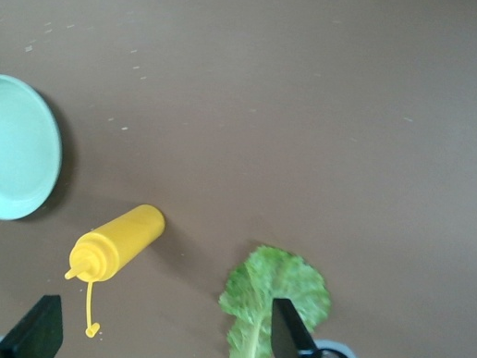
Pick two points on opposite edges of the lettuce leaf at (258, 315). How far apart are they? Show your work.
Real size: about 14.0 cm
Opposite edges: (229, 346), (308, 264)
Size in pixels = sqrt((308 - 229)^2 + (346 - 264)^2) = 114 px
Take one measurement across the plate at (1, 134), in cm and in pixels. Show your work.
Real size: about 20.0 cm
Opposite edges: (1, 75), (1, 219)
Size in pixels = 219 - 75 = 144 px
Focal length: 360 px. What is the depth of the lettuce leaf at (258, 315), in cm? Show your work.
Distance from the camera = focal length * real size / size in pixels = 360 * 14.0 / 114 = 44.2 cm
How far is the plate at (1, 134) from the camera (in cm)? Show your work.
Distance from the camera = focal length * real size / size in pixels = 360 * 20.0 / 144 = 50.0 cm
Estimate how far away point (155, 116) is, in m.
0.445
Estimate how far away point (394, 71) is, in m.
0.364
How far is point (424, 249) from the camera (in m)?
0.376
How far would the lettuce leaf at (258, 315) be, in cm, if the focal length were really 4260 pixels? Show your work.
Distance from the camera = focal length * real size / size in pixels = 4260 * 14.0 / 114 = 523.2 cm
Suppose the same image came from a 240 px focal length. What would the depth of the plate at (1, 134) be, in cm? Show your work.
Distance from the camera = focal length * real size / size in pixels = 240 * 20.0 / 144 = 33.3 cm
